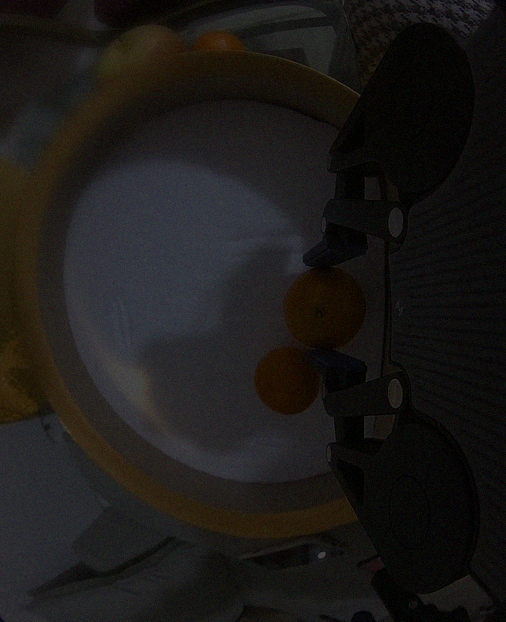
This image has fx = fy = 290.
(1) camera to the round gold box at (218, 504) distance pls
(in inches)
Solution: 9.5
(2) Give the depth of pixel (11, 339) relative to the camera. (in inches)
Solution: 10.6
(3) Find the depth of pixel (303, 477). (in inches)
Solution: 9.3
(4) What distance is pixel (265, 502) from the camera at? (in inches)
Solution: 9.2
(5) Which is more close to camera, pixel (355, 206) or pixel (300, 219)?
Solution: pixel (355, 206)
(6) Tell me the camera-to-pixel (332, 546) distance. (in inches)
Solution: 10.5
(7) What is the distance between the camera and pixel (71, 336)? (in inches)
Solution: 11.4
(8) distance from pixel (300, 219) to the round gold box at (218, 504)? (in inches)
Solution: 10.7
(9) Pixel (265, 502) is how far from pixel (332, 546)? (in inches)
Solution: 6.2
